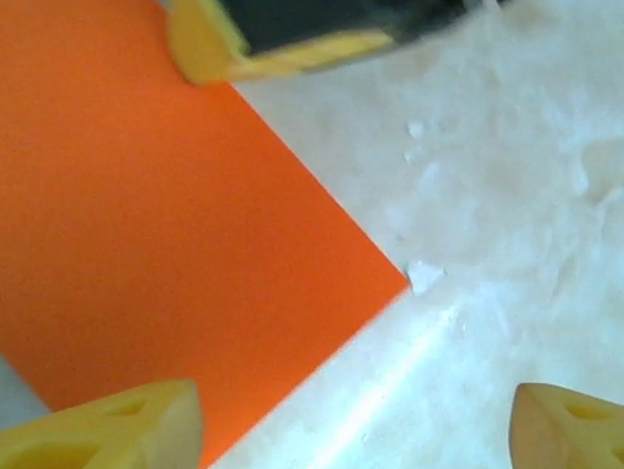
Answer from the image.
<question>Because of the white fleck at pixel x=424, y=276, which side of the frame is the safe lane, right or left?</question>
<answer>left</answer>
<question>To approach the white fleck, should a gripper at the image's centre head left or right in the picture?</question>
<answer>right</answer>
